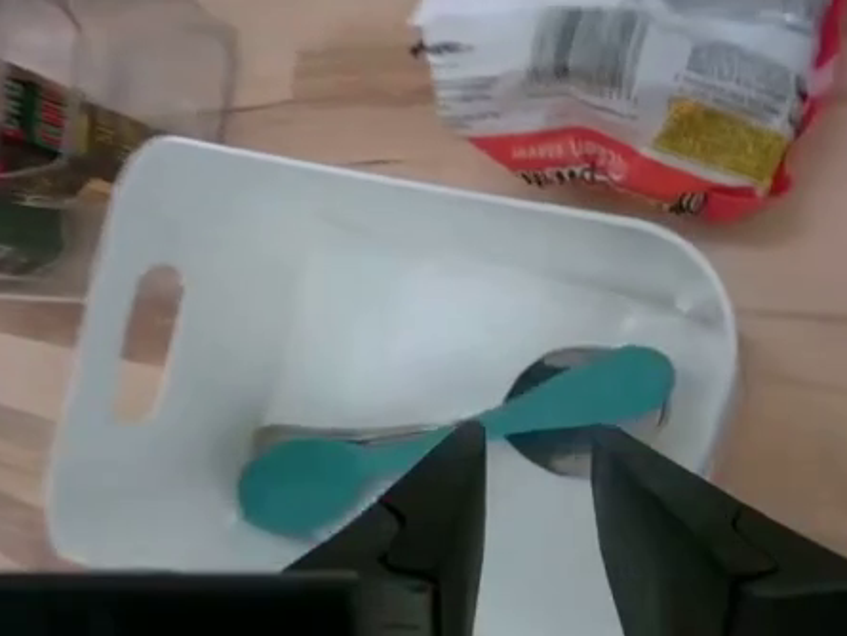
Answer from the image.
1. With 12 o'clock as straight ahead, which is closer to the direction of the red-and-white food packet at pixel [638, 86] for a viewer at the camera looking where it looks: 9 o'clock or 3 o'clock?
3 o'clock.
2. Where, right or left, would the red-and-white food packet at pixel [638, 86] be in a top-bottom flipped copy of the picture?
Right.
